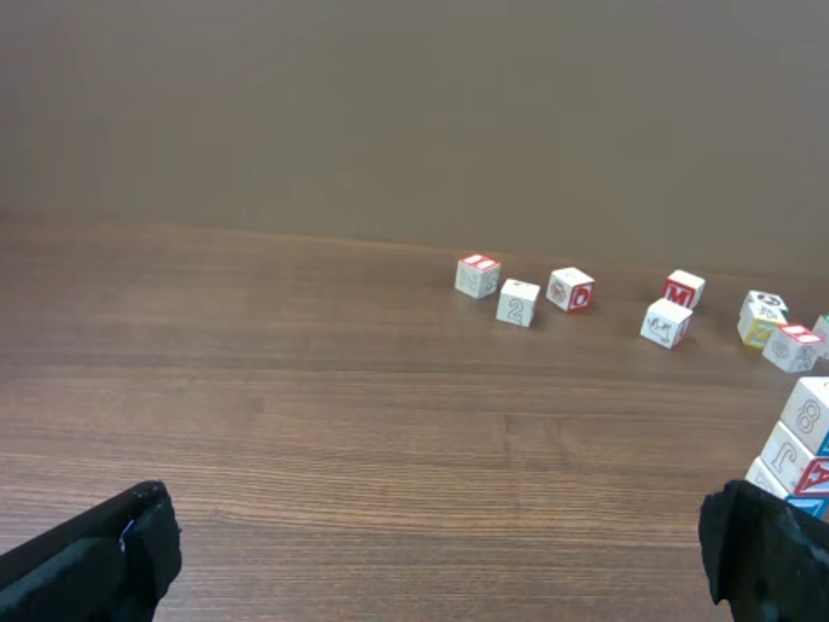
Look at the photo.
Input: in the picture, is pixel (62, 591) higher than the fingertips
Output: No.
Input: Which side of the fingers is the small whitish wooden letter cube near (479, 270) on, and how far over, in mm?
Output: Right by 27 mm.
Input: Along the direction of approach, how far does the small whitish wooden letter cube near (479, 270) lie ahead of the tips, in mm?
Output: 417 mm.
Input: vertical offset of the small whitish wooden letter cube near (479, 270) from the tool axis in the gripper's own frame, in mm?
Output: Down by 123 mm.
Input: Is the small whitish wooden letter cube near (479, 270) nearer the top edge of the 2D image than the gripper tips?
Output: Yes.
